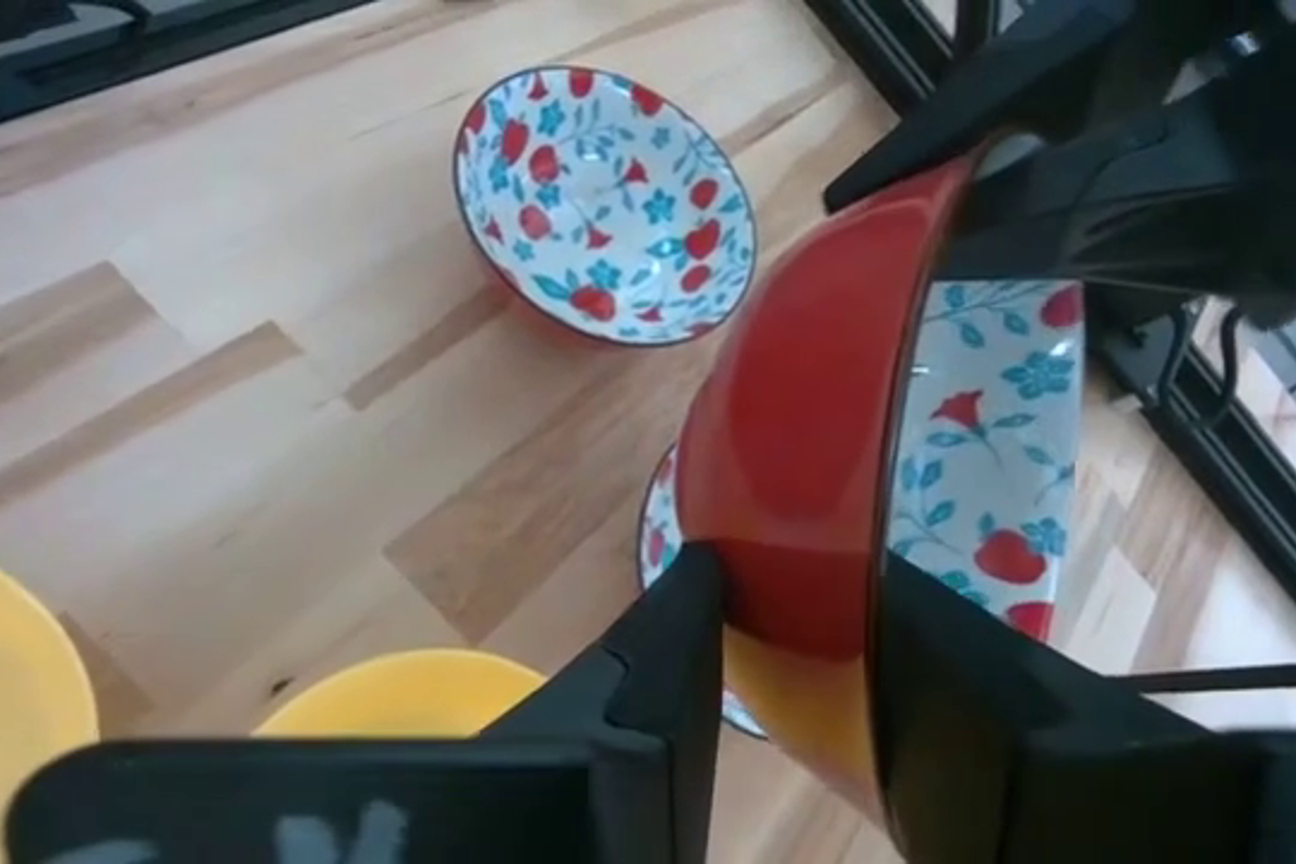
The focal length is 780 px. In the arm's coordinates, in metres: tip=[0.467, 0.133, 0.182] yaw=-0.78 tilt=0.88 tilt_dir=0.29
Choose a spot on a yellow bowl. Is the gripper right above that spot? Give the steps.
Yellow bowl: at (414, 694)
Going straight down, the gripper lands at: (493, 660)
Gap right in the image ≈ -0.018 m
Gap up in the image ≈ -0.010 m
Image right, in the arm's axes = (cos(yaw), sin(yaw)) = (cos(-0.78), sin(-0.78)) = (0.711, -0.703)
Image up, in the arm's axes = (-sin(yaw), cos(yaw)) = (0.703, 0.711)
Move = gap right · image right + gap up · image up = -0.018 · (0.711, -0.703) + (-0.010) · (0.703, 0.711) = (-0.020, 0.006) m
Target = tip + move = (0.467, 0.133) + (-0.020, 0.006) = (0.447, 0.139) m
Distance to move = √((-0.020)² + 0.006²) = 0.021 m
Lined up (within 0.02 m)? 0.021 ≥ 0.02, so no
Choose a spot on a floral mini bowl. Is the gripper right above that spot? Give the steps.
Floral mini bowl: at (606, 212)
Going straight down, the gripper lands at: (493, 660)
Gap right in the image ≈ 0.037 m
Gap up in the image ≈ 0.193 m
Image right, in the arm's axes = (cos(yaw), sin(yaw)) = (cos(-0.78), sin(-0.78)) = (0.711, -0.703)
Image up, in the arm's axes = (-sin(yaw), cos(yaw)) = (0.703, 0.711)
Move = gap right · image right + gap up · image up = 0.037 · (0.711, -0.703) + 0.193 · (0.703, 0.711) = (0.162, 0.111) m
Target = tip + move = (0.467, 0.133) + (0.162, 0.111) = (0.629, 0.244) m
Distance to move = √(0.162² + 0.111²) = 0.196 m
Lined up (within 0.02 m)? 0.196 ≥ 0.02, so no
